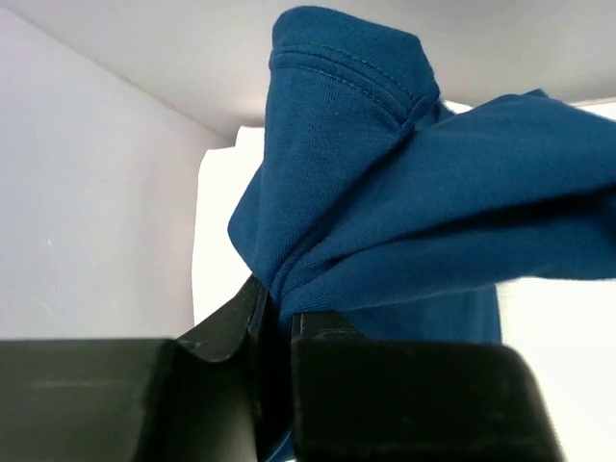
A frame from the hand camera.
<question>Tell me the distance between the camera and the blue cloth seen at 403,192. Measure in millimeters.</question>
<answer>roughly 112 millimetres</answer>
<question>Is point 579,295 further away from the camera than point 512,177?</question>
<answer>yes</answer>
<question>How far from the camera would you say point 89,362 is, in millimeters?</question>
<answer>roughly 34 millimetres</answer>
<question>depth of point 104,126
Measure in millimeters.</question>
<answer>roughly 347 millimetres</answer>
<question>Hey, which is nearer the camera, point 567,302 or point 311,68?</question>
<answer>point 311,68</answer>
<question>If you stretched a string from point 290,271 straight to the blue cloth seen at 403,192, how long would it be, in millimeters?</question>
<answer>roughly 41 millimetres</answer>
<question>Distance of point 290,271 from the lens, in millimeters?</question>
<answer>roughly 106 millimetres</answer>
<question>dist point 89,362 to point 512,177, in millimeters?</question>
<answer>roughly 114 millimetres</answer>
